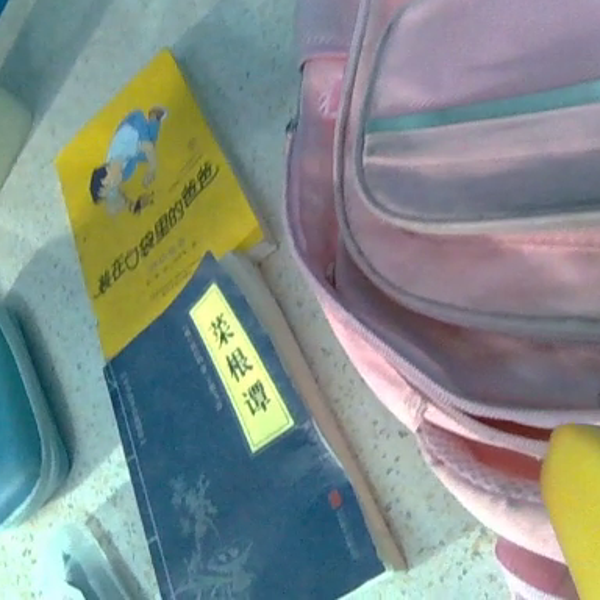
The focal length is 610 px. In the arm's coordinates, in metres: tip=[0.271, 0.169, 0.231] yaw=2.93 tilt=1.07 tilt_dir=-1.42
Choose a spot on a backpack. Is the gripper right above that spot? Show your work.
Backpack: at (539, 147)
Spot straight below the gripper: (490, 517)
Error right in the image ≈ 0.049 m
Error up in the image ≈ 0.123 m
Image right, in the arm's axes = (cos(yaw), sin(yaw)) = (cos(2.93), sin(2.93)) = (-0.978, 0.210)
Image up, in the arm's axes = (-sin(yaw), cos(yaw)) = (-0.210, -0.978)
Move = error right × image right + error up × image up = 0.049 × (-0.978, 0.210) + 0.123 × (-0.210, -0.978) = (-0.074, -0.110) m
New position = tip + move = (0.271, 0.169) + (-0.074, -0.110) = (0.197, 0.059) m
Length of the move = √((-0.074)² + (-0.110)²) = 0.133 m
Lined up (within 0.02 m)? 0.133 ≥ 0.02, so no
